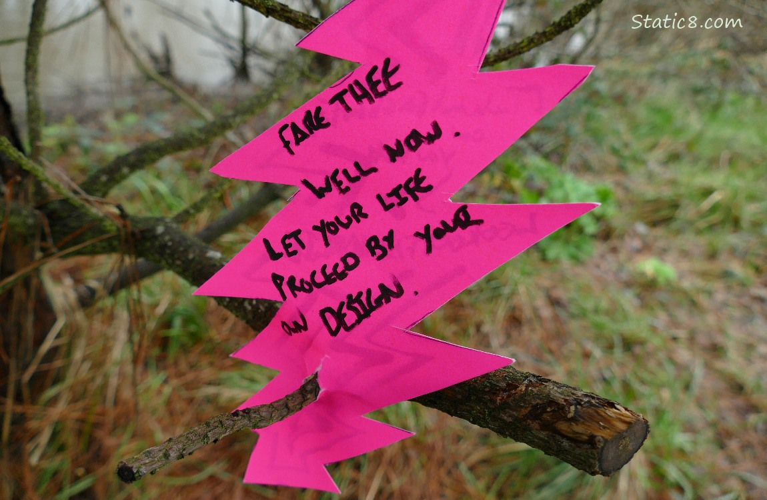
Looking at this photo, what's the depth of the tree branch at pixel (470, 399)? I need it in centimeters. Round it.
The tree branch at pixel (470, 399) sits 32 cm from the camera.

